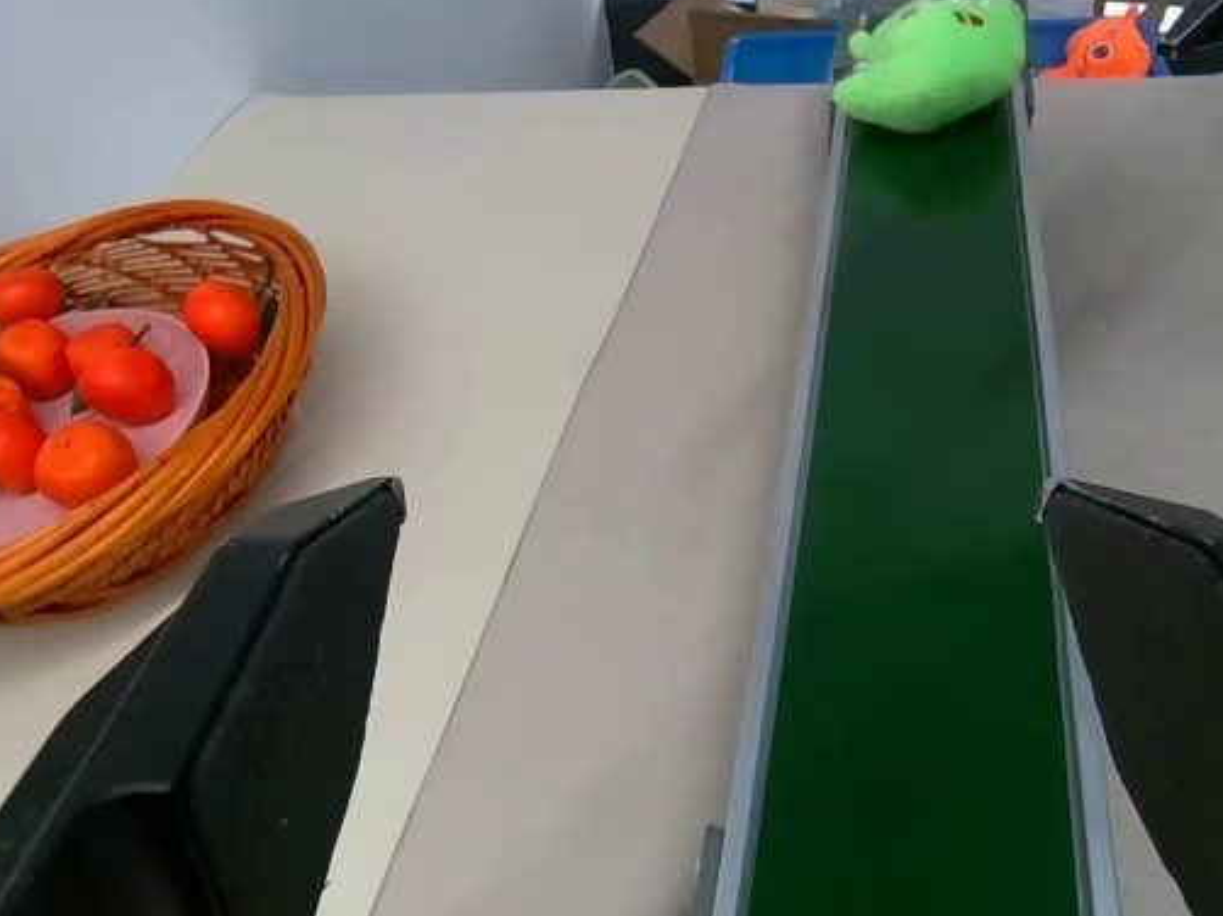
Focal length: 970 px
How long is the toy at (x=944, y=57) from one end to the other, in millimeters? Maybe 100 mm.
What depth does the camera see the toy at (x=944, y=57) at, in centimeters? I'd estimate 45.6 cm.
